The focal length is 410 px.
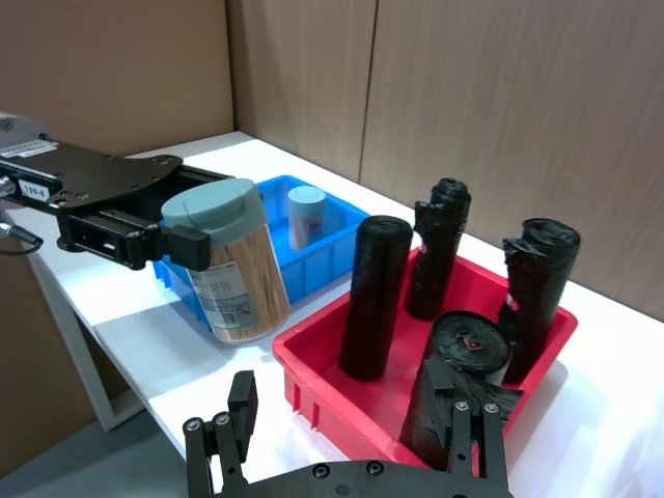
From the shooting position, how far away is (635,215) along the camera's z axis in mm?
480

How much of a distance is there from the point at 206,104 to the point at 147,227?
78.2 centimetres

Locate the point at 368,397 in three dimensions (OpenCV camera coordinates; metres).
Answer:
(0.036, 0.138, 0.380)

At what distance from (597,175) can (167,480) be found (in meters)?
1.021

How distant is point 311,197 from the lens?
526 mm

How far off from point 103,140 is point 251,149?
0.282m

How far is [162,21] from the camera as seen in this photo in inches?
29.30

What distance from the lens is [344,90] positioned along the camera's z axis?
0.710m

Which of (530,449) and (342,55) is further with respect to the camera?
(342,55)

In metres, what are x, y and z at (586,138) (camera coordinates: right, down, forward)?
(0.307, -0.133, 0.484)

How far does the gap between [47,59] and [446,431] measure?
2.612 feet

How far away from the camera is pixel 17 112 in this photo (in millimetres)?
648

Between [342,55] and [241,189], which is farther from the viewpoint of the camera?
[342,55]

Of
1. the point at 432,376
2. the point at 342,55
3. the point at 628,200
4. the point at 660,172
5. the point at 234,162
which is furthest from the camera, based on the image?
the point at 234,162

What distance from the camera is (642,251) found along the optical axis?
1.603 feet

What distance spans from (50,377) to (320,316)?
81.4 centimetres

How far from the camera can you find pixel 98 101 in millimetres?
726

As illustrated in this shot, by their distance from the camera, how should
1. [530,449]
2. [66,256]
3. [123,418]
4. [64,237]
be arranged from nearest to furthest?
[64,237], [530,449], [66,256], [123,418]

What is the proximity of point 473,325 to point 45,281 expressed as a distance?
2.680ft

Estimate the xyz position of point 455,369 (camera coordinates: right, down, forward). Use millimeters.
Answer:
(65, 62, 209)

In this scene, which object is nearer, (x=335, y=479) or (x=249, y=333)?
(x=335, y=479)

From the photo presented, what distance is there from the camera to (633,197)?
18.68 inches

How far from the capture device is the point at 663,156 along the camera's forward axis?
1.448 ft
